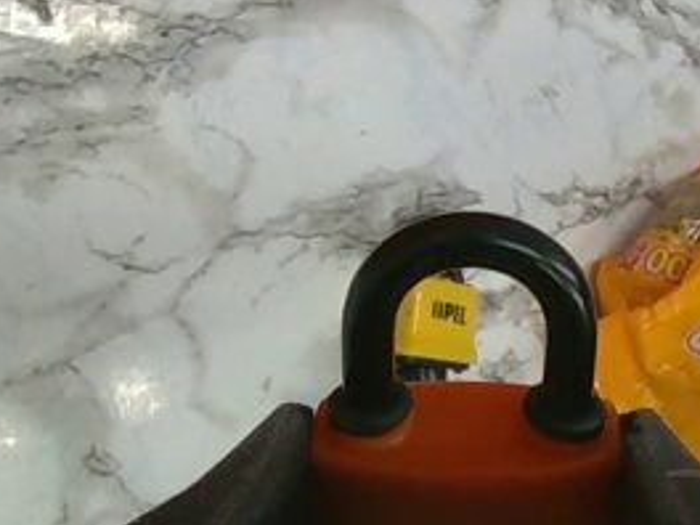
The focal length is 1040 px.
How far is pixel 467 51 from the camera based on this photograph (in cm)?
46.2

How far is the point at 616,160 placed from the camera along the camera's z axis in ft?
1.757

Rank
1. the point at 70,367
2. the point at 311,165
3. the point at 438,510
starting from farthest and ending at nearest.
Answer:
1. the point at 311,165
2. the point at 70,367
3. the point at 438,510

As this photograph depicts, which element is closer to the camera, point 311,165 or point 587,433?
point 587,433

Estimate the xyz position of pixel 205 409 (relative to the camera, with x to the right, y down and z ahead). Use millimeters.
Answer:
(-52, 55, 397)

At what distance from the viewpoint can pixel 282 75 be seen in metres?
0.404

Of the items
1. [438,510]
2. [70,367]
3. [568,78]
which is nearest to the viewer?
[438,510]

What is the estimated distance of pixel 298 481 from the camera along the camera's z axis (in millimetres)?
127

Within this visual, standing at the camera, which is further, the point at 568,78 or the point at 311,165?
the point at 568,78

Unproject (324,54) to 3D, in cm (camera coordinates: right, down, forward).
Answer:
(-0.8, -8.1, 41.4)

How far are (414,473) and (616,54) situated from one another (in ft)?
1.447

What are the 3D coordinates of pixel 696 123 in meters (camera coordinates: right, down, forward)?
(0.199, -0.081, 0.579)

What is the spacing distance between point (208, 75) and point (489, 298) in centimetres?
17.4

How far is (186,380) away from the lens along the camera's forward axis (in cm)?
39.1

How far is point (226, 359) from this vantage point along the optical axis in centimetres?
40.1

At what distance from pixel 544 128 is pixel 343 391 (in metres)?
0.384

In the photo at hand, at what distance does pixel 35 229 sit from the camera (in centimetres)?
35.2

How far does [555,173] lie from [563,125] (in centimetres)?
2.4

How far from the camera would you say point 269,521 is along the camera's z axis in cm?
11.1

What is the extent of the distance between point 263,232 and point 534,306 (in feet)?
0.529

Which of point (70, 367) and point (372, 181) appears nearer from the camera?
point (70, 367)

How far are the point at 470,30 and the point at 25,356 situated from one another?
23.3cm

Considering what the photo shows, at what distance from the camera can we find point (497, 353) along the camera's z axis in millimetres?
492
